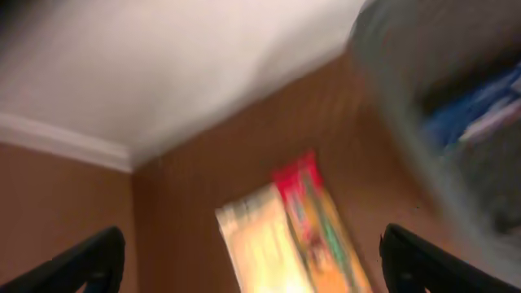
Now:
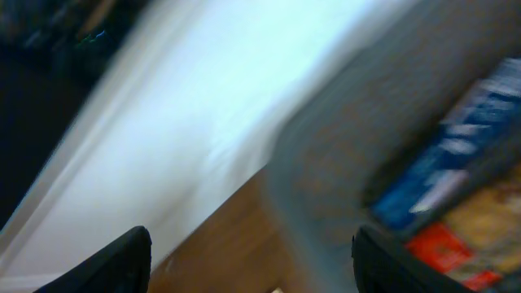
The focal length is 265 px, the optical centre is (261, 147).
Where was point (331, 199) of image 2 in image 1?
[360, 117]
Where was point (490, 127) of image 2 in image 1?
out of view
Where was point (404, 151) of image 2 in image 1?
[457, 84]
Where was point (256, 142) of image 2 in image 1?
[301, 39]
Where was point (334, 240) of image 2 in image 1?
[352, 155]
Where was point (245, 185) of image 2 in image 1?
[267, 86]
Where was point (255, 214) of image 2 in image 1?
[271, 117]
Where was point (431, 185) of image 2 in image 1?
[489, 111]
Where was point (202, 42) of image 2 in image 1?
out of view
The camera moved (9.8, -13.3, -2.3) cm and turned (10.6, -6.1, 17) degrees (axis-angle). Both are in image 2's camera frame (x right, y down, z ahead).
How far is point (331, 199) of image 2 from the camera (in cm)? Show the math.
Match in image 1: (360, 117)
Lens distortion: small
With the camera's turn undone = (360, 117) rotated by (-10.6, 6.1, -17) degrees = (385, 133)
Disparity in y = 133 - 199 = -66 px
Pixels from centre = 133 - 147 = -14 px
Depth = (focal length * move down - pixels from centre * move ahead) / disparity = (265 * (-13.3) - (-14) * (-2.3)) / (-66) = (-3524.5 - 32.2) / (-66) = -3556.7 / (-66) = 53.9 cm
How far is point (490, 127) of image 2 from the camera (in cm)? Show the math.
Match in image 1: out of view, so can't triangulate
Estimated depth ~ 34.7 cm
